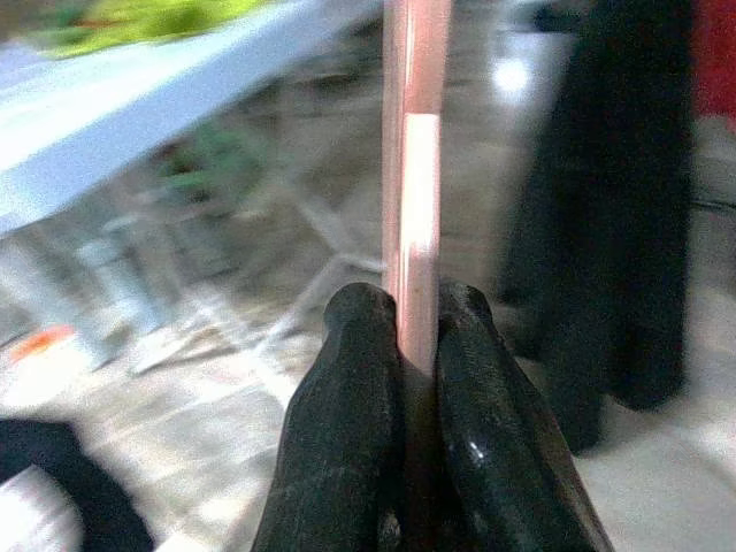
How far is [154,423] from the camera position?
1.03 m

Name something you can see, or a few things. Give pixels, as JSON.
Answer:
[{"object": "pink hanger", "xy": [412, 173]}]

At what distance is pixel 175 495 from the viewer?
2.939 ft

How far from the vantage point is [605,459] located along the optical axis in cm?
81.6

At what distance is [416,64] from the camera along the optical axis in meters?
0.07

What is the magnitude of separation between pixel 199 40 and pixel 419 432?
0.49 meters

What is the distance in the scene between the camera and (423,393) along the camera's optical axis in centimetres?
7.0

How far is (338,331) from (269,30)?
416 millimetres

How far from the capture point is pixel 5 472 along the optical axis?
0.35 m

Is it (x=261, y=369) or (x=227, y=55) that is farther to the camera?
(x=261, y=369)

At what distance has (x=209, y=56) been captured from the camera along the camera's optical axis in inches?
15.01

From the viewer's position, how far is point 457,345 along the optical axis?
0.07 metres

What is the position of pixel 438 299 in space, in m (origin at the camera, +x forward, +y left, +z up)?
(0.080, -0.011, -0.005)

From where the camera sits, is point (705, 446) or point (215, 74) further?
point (705, 446)

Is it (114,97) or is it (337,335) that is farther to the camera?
(114,97)

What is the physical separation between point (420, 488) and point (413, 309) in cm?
2.6

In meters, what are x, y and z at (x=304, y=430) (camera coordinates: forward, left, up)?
(0.060, 0.009, -0.020)

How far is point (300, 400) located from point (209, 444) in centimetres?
101.1
